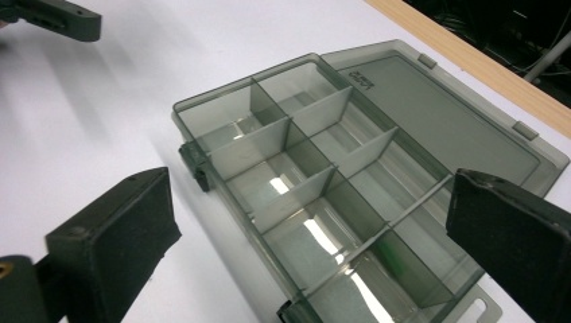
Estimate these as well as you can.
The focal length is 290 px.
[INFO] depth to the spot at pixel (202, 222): 19.8 centimeters
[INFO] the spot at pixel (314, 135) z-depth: 25.2 centimeters
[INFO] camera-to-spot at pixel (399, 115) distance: 27.3 centimeters
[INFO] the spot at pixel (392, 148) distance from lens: 22.8 centimeters
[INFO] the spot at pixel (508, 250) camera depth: 7.2 centimeters
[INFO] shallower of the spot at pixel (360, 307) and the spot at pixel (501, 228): The spot at pixel (501, 228)
